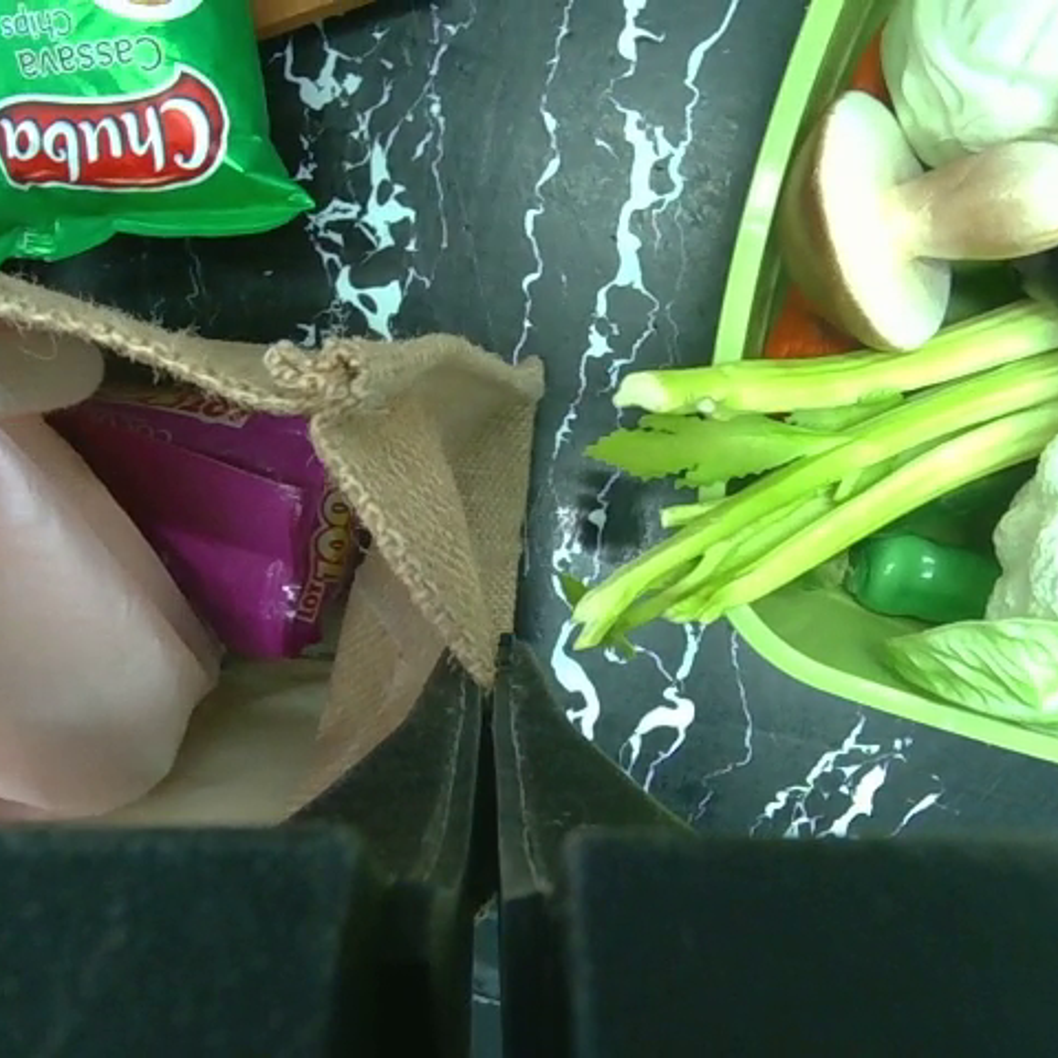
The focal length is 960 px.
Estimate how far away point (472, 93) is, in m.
0.359
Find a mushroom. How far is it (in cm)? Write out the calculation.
Location: (887, 219)
Endpoints: (900, 349), (950, 162)
Apparent size = sqrt((950 - 900)^2 + (349 - 162)^2) = 194 px
True size ≈ 5.3 cm
Distance from the camera = focal length * true size / apparent size = 960 * 5.3 / 194 = 26.2 cm
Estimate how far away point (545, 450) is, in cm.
38.8
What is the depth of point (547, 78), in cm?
35.4
